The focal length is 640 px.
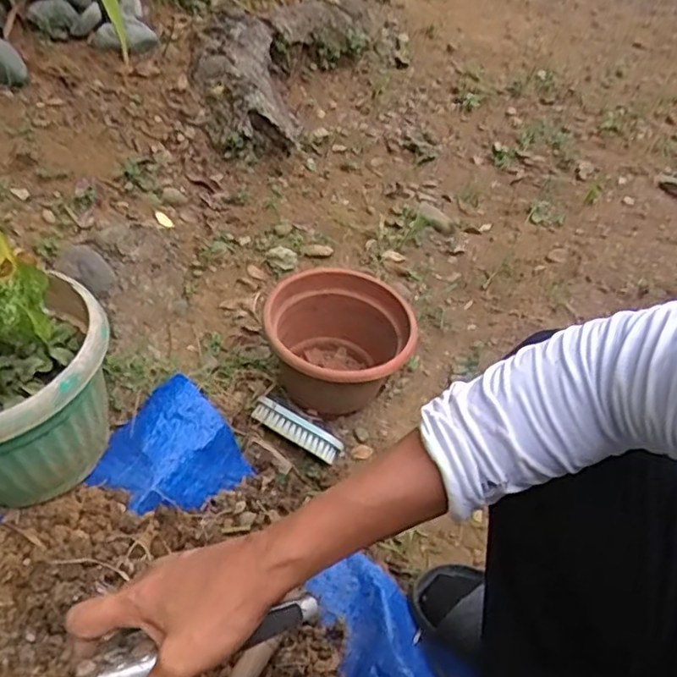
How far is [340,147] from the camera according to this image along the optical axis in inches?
51.11

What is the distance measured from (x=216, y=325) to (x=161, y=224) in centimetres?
21.6

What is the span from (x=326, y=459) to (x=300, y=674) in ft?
0.822

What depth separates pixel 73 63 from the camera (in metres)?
1.156

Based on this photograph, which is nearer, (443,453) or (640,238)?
(443,453)

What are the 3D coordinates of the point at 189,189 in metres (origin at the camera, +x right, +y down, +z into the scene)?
(-0.257, -0.259, 1.102)

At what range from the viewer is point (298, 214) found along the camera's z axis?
45.16 inches

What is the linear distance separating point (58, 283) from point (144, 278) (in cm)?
23.7

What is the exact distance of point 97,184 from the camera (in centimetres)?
102.3

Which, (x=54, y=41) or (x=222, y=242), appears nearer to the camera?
(x=222, y=242)

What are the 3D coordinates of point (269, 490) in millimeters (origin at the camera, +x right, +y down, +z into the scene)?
(-84, 185, 776)

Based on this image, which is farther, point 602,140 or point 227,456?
point 602,140

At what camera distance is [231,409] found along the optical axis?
2.835 ft

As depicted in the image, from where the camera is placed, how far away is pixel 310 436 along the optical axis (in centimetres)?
79.8

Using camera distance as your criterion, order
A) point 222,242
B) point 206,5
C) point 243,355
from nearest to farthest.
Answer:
point 243,355, point 222,242, point 206,5

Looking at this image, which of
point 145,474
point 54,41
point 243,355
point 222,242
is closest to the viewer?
point 145,474

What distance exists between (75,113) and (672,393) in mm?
1088

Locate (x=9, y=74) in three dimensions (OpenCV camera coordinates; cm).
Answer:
(-54.6, -43.9, 105.6)

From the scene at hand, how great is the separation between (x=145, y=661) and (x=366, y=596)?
0.381 metres

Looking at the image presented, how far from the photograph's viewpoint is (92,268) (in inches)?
34.70

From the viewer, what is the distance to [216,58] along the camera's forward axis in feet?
3.916

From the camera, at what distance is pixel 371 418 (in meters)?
0.886

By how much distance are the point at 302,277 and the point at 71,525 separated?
1.398 feet
